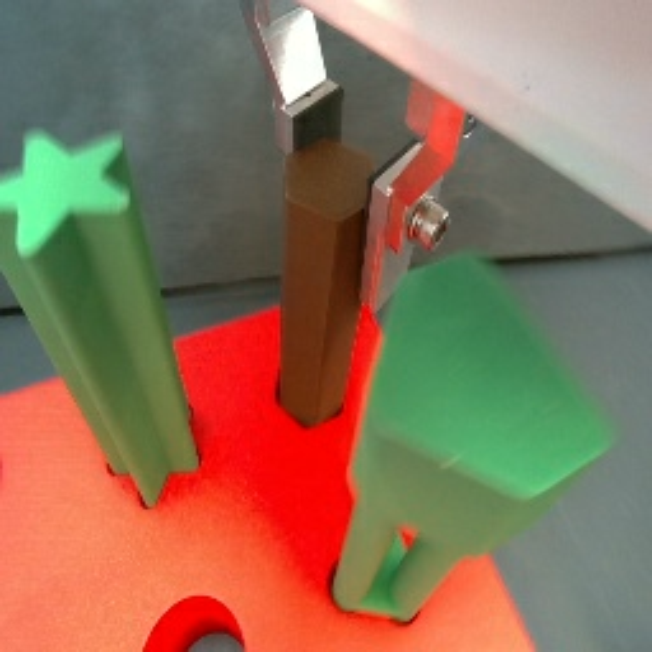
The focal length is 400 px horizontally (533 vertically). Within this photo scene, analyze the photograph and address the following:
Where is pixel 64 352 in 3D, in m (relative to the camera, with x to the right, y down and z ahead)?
(-0.072, 0.005, 0.112)

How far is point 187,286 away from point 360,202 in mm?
189

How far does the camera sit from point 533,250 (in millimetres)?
316

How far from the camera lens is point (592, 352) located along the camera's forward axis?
27.9 cm

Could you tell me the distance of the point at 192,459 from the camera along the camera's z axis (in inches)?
6.13

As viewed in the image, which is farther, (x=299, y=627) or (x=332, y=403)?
(x=332, y=403)

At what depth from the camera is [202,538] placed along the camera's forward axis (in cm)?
15.0

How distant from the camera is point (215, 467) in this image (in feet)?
0.538

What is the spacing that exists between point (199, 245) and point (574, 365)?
0.265m

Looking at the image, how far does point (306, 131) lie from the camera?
131 millimetres

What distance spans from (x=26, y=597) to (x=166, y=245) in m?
0.173

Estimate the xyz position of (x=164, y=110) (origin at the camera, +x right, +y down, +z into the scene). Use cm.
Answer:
(-10.1, -10.7, 26.0)

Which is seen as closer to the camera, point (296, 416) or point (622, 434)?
point (296, 416)

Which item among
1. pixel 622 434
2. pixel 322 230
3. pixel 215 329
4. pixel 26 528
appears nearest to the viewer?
pixel 322 230

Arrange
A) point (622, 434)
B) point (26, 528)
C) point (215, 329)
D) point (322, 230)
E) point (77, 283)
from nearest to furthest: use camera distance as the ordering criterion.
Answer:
1. point (77, 283)
2. point (322, 230)
3. point (26, 528)
4. point (215, 329)
5. point (622, 434)

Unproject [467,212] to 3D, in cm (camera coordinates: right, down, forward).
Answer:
(11.3, -6.6, 30.2)

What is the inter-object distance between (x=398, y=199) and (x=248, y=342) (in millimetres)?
109

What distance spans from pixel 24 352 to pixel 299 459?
19.6 cm

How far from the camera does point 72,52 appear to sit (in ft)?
0.809

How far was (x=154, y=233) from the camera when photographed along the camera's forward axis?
0.878ft

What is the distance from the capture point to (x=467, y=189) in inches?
11.81

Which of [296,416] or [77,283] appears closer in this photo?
[77,283]

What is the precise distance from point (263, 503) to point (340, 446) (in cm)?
3.6
